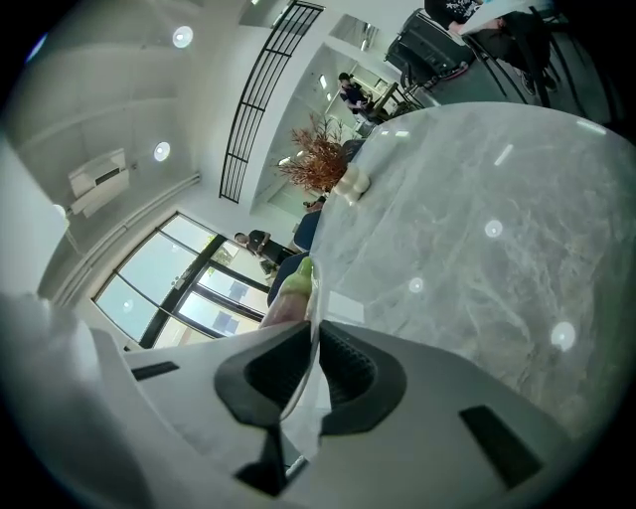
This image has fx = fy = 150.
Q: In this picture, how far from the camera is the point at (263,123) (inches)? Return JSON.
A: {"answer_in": 120}
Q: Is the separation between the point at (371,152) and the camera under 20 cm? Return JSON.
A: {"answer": false}
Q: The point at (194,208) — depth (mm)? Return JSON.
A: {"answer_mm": 3954}
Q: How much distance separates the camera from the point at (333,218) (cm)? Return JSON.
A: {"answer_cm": 62}
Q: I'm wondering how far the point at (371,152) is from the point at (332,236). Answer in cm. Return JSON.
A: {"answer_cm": 40}
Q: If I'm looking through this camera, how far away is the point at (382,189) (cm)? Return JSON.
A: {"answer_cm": 32}
